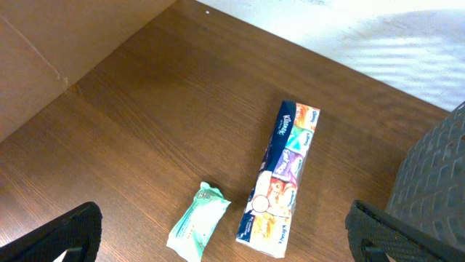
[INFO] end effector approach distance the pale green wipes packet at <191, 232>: 19.3cm
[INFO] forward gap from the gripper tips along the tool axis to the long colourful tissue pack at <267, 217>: 19.2cm
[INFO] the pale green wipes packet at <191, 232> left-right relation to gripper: left
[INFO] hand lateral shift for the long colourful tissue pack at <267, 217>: 5.1cm right
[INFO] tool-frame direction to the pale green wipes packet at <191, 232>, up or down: down
